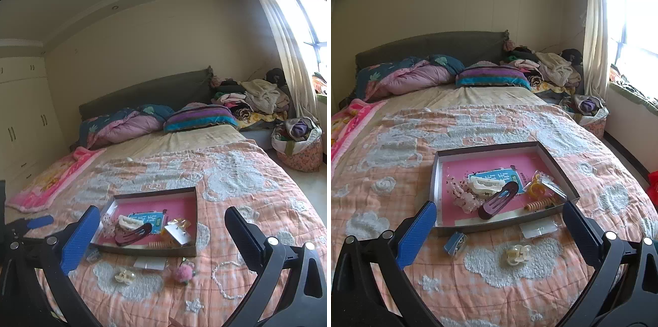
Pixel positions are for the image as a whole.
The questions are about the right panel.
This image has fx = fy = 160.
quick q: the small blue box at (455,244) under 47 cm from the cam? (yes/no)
yes
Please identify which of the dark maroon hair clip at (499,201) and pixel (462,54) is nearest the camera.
the dark maroon hair clip at (499,201)
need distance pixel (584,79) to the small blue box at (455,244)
approx. 201.3 cm
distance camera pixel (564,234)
approx. 26.9 cm
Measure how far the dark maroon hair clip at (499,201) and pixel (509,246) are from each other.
approx. 9.3 cm
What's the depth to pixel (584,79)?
approx. 143.1 cm
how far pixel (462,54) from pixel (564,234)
approx. 205.7 cm
